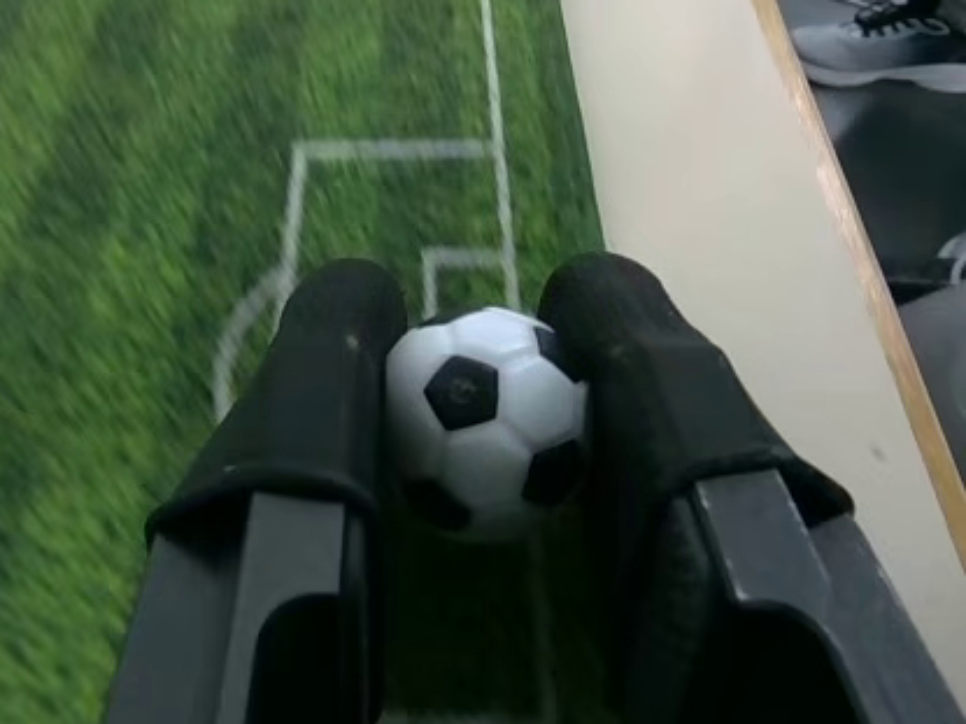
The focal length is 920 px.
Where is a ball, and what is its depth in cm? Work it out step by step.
Location: (487, 399)
Edges: (483, 310), (490, 541)
Size in pixels = sqrt((490 - 483)^2 + (541 - 310)^2) = 231 px
True size ≈ 2.1 cm
Depth = focal length * true size / size in pixels = 920 * 2.1 / 231 = 8.4 cm
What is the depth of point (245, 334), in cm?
12.4
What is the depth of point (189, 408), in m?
0.12
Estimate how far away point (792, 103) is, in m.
0.15
